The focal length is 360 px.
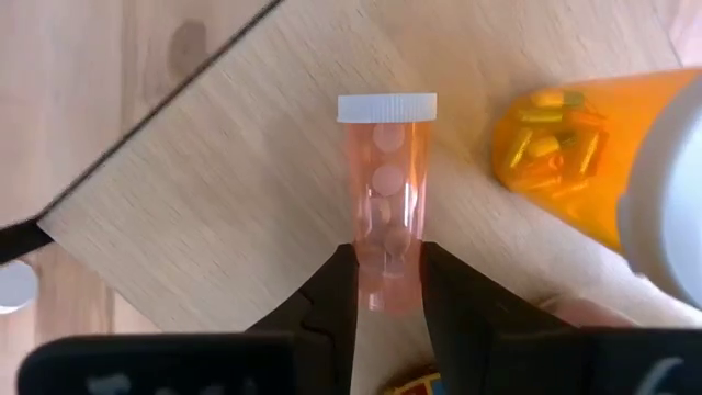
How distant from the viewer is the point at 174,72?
0.537 ft

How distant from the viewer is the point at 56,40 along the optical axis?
158 millimetres

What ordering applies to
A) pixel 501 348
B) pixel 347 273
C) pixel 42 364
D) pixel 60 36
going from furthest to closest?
1. pixel 60 36
2. pixel 347 273
3. pixel 501 348
4. pixel 42 364

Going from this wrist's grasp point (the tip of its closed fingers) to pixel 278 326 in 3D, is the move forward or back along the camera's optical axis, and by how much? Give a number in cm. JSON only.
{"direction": "back", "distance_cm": 5.0}

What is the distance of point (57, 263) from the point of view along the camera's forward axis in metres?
0.181

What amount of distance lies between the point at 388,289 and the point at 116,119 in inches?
5.97

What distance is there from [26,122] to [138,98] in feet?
0.178

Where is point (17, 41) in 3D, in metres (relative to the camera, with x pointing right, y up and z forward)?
(-0.152, 0.070, 0.158)

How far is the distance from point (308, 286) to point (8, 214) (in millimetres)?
190

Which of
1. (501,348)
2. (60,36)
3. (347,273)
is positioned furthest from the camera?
(60,36)

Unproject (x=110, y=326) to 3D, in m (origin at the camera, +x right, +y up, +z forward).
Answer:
(-0.134, -0.070, 0.191)

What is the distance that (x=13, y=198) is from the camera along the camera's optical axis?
6.79 inches

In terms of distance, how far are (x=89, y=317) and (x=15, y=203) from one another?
6.8cm

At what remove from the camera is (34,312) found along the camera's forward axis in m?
0.186

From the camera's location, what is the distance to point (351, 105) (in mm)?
98

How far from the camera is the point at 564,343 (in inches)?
1.62

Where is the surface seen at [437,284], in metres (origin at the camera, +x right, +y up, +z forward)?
(0.019, -0.021, 0.084)

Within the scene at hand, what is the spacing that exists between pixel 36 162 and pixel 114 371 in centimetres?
19.0

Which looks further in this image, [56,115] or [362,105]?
[56,115]

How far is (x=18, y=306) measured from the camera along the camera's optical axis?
0.572ft

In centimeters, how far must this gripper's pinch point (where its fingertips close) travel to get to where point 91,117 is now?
15.8

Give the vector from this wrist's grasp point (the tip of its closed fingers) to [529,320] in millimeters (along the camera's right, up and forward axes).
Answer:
(19, -3, -48)

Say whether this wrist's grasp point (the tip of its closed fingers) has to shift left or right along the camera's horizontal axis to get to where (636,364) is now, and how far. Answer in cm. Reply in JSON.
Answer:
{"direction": "right", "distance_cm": 1.8}

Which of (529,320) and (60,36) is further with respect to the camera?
(60,36)

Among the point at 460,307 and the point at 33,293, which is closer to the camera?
the point at 460,307

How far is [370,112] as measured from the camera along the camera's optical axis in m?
0.097

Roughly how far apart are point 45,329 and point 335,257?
195 mm
